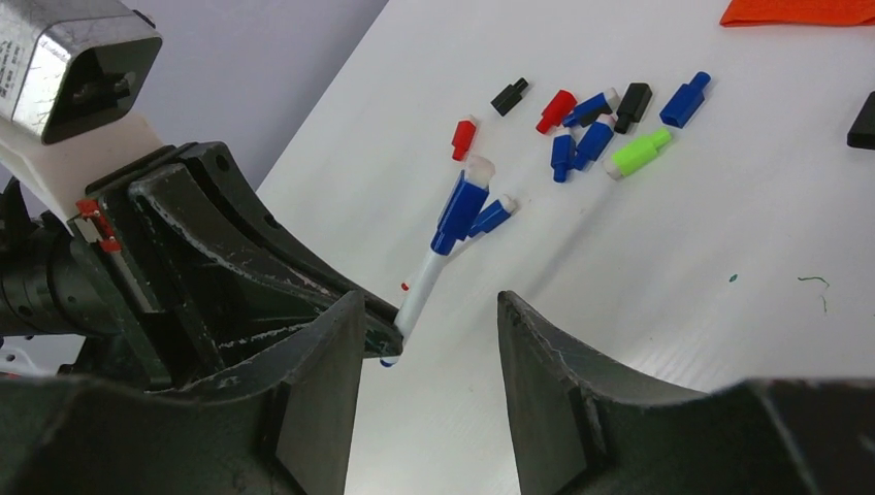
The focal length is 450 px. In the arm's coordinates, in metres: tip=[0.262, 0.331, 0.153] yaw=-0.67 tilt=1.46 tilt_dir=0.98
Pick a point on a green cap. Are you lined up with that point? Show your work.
Green cap: at (636, 155)
Spot straight below the gripper: (593, 385)
Gap right in the picture ≈ 0.057 m
Gap up in the picture ≈ 0.127 m
Picture right, in the arm's axes = (cos(yaw), sin(yaw)) = (cos(-0.67), sin(-0.67)) = (0.784, -0.621)
Picture up, in the arm's axes = (-sin(yaw), cos(yaw)) = (0.621, 0.784)
Move = gap right × picture right + gap up × picture up = 0.057 × (0.784, -0.621) + 0.127 × (0.621, 0.784) = (0.124, 0.064) m
Target = tip + move = (0.262, 0.331) + (0.124, 0.064) = (0.386, 0.395) m
Length of the move = √(0.124² + 0.064²) = 0.140 m
Lined up (within 0.02 m)? 0.140 ≥ 0.02, so no
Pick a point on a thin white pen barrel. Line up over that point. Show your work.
Thin white pen barrel: at (435, 262)
Spot straight below the gripper: (593, 385)
Gap right in the picture ≈ -0.013 m
Gap up in the picture ≈ 0.027 m
Picture right, in the arm's axes = (cos(yaw), sin(yaw)) = (cos(-0.67), sin(-0.67)) = (0.784, -0.621)
Picture up, in the arm's axes = (-sin(yaw), cos(yaw)) = (0.621, 0.784)
Move = gap right × picture right + gap up × picture up = -0.013 × (0.784, -0.621) + 0.027 × (0.621, 0.784) = (0.007, 0.029) m
Target = tip + move = (0.262, 0.331) + (0.007, 0.029) = (0.269, 0.360) m
Length of the move = √(0.007² + 0.029²) = 0.030 m
Lined up to begin with (within 0.02 m)? 0.030 ≥ 0.02, so no
